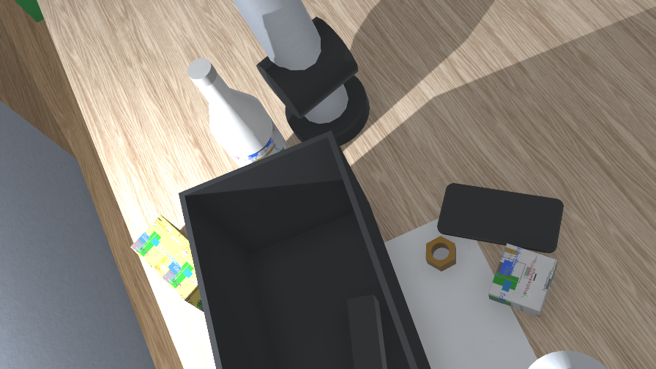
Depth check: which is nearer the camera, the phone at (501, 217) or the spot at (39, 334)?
The phone at (501, 217).

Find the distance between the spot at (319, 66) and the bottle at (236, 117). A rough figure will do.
0.15 m.

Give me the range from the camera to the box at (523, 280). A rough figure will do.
0.86 m.

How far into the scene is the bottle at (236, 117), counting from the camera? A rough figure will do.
0.85 m.

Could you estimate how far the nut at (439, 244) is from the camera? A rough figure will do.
0.92 m.

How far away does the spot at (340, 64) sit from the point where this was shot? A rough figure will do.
0.93 m.

